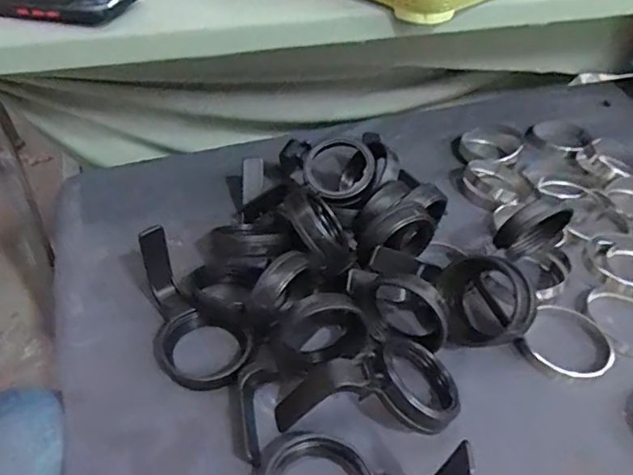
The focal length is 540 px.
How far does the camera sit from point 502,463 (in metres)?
0.391

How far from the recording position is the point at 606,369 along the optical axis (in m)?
0.448

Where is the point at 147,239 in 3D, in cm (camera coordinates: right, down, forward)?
(-13.9, 0.2, 43.2)

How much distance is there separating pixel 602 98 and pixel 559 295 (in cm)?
45.7

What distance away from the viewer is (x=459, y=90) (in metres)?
0.847

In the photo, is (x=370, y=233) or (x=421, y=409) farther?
(x=370, y=233)

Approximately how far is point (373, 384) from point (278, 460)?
84 mm

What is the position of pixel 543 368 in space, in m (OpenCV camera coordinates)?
(0.182, 0.106, 0.454)

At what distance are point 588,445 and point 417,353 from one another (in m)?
0.138

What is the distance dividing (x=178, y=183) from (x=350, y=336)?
0.310 metres

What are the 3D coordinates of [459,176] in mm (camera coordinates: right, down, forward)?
(166, -72, 657)

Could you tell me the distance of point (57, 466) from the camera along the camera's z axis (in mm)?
358

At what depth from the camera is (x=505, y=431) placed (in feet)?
1.336

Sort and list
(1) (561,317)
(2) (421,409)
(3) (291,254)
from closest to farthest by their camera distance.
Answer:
1. (2) (421,409)
2. (3) (291,254)
3. (1) (561,317)

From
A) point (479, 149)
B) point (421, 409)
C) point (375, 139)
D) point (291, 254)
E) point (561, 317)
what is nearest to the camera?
point (421, 409)

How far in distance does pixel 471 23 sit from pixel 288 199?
27.2cm

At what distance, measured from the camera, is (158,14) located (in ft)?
1.741

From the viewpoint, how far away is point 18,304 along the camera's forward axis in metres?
1.135

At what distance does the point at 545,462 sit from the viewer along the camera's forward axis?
15.65 inches

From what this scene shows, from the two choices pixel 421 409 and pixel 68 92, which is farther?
pixel 68 92

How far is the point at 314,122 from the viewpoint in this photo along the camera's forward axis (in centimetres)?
76.8

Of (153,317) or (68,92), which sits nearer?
(153,317)

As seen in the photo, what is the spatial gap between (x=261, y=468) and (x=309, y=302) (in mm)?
121
